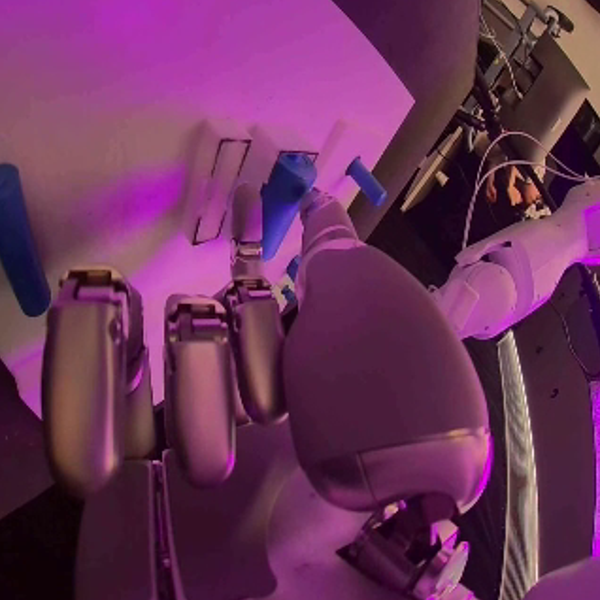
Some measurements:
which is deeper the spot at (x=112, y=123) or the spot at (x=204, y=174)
spot at (x=204, y=174)
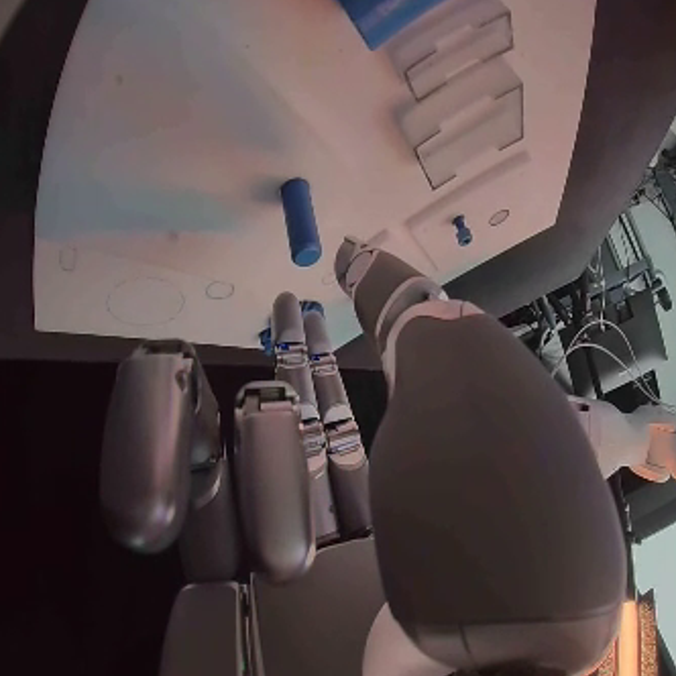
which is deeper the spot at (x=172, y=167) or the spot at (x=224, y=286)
spot at (x=224, y=286)
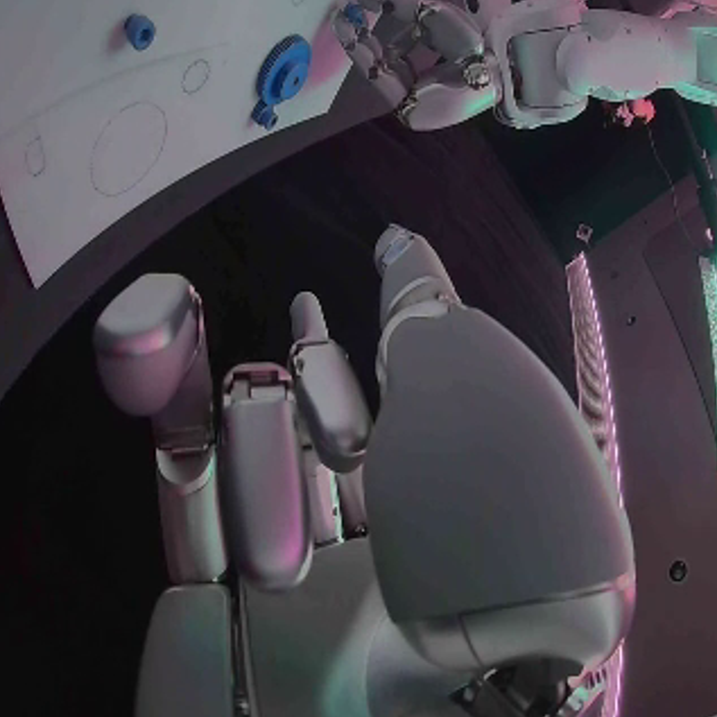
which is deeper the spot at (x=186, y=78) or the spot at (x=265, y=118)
spot at (x=265, y=118)
